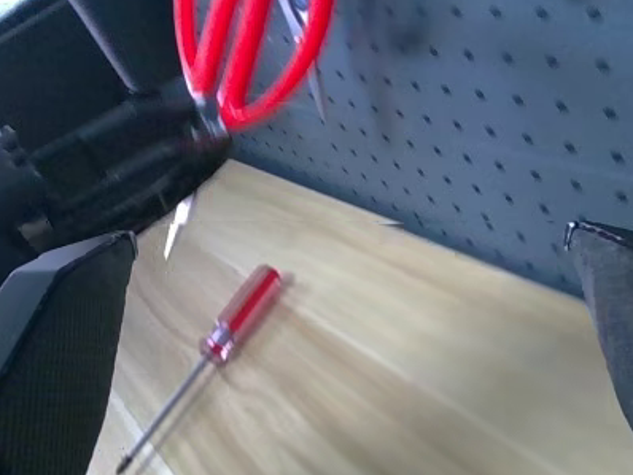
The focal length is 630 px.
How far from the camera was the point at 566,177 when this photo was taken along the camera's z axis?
323 mm

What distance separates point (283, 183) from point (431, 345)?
258mm

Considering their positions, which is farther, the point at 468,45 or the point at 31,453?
the point at 468,45

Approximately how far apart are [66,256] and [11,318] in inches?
0.66

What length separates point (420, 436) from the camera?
34.7 centimetres

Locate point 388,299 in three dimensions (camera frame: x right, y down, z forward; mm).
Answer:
(48, 42, 430)

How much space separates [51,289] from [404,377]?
323 millimetres

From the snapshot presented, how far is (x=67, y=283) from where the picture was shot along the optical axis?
80 mm

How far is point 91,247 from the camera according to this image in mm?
93

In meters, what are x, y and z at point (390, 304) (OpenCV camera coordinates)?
(0.049, 0.045, 0.426)

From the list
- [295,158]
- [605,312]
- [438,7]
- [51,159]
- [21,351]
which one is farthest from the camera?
[295,158]

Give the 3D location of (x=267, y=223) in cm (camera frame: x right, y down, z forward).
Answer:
(-4.4, -1.3, 55.6)

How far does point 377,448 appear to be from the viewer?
0.351 metres

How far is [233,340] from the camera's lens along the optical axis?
1.491ft

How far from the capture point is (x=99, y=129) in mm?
243

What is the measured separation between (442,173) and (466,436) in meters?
0.160

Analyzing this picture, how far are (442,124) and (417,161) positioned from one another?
0.052 m

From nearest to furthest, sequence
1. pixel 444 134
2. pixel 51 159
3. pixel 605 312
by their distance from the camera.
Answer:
pixel 605 312 < pixel 51 159 < pixel 444 134

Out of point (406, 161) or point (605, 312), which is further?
point (406, 161)

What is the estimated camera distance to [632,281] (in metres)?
0.089

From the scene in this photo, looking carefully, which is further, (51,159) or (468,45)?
(468,45)

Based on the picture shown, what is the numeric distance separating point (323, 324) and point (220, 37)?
0.799ft

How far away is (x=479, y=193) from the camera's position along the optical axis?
0.391 metres
